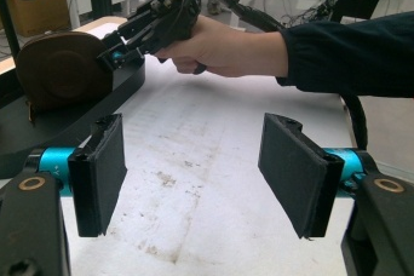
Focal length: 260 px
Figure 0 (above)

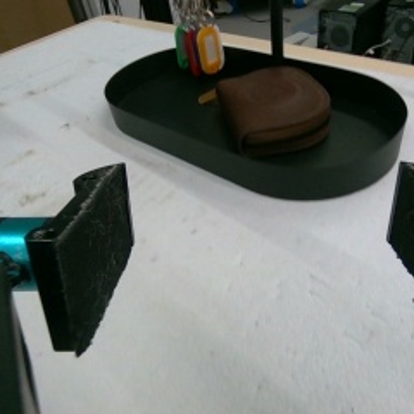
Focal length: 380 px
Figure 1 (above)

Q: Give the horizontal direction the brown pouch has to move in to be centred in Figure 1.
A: left
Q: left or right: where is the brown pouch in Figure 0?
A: left
